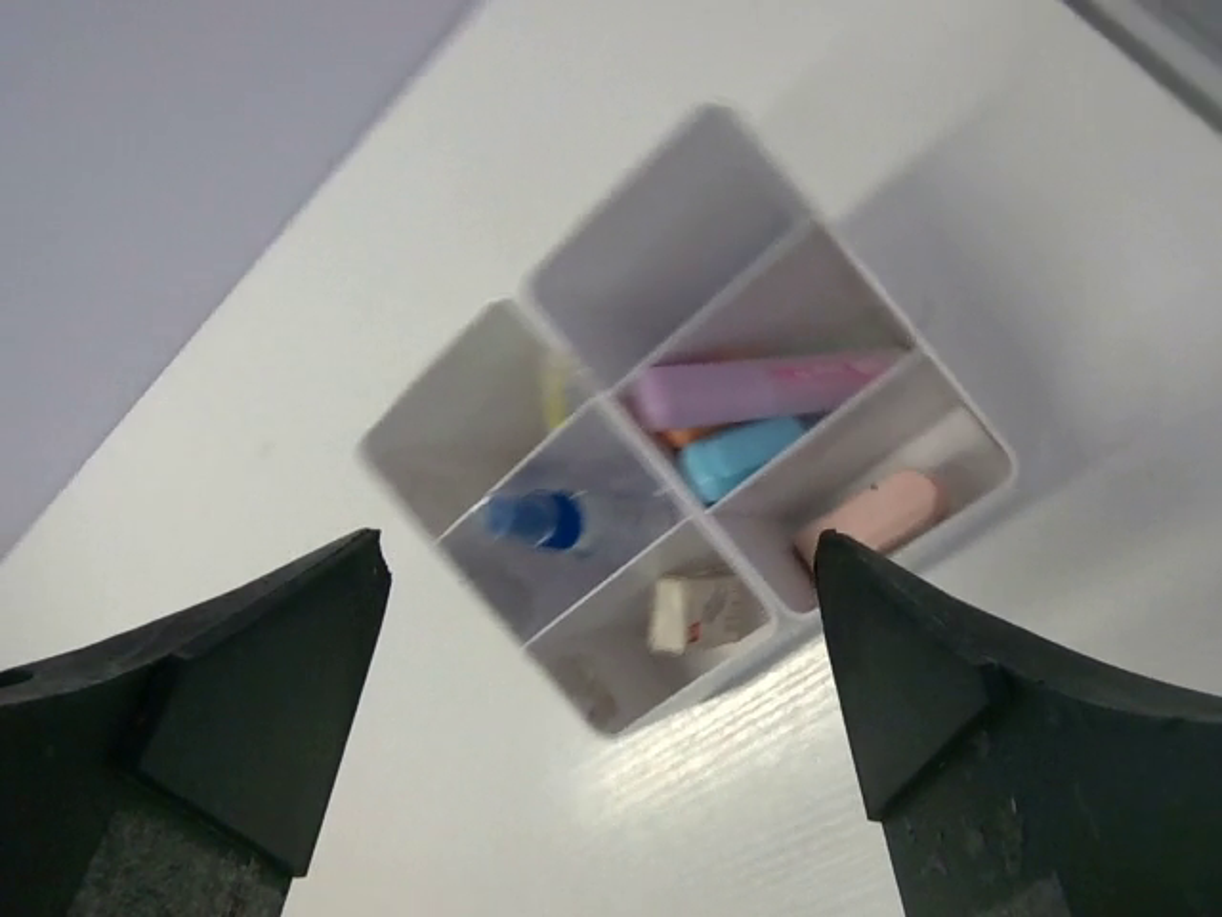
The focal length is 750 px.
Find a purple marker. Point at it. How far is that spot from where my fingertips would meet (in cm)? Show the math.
Where the fingertips would meet: pixel (598, 549), depth ≈ 14.9 cm
Purple marker: pixel (680, 396), depth ≈ 25.5 cm
Ahead = object depth - fingertip depth = 25.5 - 14.9 = 10.6 cm
Right of the fingertips ≈ 2.4 cm
Down from the fingertips ≈ -3.8 cm
Total distance = sqrt(ahead^2 + right^2 + down^2) = sqrt(10.6^2 + 2.4^2 + (-3.8)^2) = 11.5 cm
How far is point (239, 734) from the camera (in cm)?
9.5
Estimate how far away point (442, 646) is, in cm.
43.8
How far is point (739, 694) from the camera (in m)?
0.346
